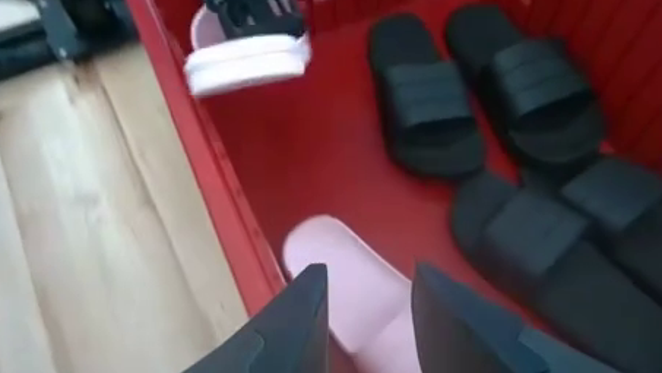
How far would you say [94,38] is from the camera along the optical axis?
617 millimetres

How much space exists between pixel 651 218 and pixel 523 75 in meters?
0.183

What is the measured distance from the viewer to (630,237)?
43.7 cm

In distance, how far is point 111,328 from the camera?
45.0 cm

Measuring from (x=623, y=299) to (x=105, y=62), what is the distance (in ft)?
2.145

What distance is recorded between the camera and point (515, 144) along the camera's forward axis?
0.488 m

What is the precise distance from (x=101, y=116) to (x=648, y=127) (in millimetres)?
609

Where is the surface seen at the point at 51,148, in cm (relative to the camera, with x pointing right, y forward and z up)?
(-32.9, 55.7, 4.5)

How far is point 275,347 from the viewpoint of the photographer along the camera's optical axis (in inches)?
2.60

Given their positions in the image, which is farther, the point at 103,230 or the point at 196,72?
the point at 103,230

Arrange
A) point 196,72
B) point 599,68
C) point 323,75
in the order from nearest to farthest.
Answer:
point 196,72
point 599,68
point 323,75

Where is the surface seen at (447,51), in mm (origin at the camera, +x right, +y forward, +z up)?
(149, 609, 172)

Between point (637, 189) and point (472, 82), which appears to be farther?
point (472, 82)

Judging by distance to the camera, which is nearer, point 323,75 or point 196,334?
point 196,334

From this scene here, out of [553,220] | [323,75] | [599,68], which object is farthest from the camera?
[323,75]

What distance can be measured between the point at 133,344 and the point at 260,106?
0.299 metres

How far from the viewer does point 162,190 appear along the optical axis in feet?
1.732

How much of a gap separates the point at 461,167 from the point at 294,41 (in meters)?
0.234

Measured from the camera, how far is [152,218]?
510 mm

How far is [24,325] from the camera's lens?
450 mm

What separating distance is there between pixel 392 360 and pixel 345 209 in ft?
0.613

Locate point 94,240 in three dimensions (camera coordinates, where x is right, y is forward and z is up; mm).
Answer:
(-249, 496, -57)

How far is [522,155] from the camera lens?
1.597 feet
